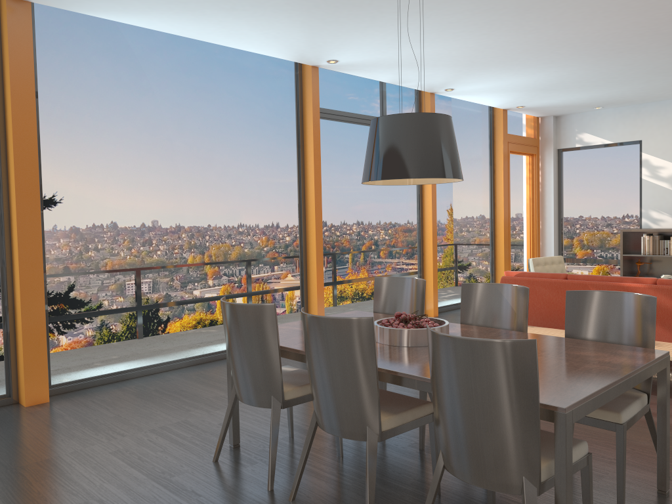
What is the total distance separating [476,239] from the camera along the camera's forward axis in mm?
9327

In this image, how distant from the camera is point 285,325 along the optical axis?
3859 mm

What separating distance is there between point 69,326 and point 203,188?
1.80m

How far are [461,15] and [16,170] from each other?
3855mm

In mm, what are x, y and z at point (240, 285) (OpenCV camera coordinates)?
(-1011, 412, 6162)

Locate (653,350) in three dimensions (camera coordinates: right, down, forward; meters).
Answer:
(1.58, 0.52, 2.90)

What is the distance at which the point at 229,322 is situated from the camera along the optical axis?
3.18 metres

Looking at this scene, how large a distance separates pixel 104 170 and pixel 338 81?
3185mm

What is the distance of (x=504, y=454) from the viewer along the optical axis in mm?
2098

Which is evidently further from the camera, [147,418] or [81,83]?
[81,83]

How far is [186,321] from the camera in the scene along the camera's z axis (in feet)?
18.8

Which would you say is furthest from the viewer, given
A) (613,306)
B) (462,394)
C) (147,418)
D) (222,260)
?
(222,260)

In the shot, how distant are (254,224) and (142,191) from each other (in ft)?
4.28

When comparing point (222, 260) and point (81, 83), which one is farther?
point (222, 260)

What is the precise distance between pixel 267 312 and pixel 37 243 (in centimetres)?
252

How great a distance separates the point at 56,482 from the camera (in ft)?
10.5

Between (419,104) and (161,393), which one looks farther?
(419,104)

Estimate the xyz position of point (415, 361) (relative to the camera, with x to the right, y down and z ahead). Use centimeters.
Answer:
(38, 55, 279)

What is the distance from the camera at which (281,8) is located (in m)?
4.77

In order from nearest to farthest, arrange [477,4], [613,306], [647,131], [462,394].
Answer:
[462,394]
[613,306]
[477,4]
[647,131]

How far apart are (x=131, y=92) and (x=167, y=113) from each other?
1.24ft

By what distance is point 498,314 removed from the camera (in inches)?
147

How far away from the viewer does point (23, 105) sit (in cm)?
449
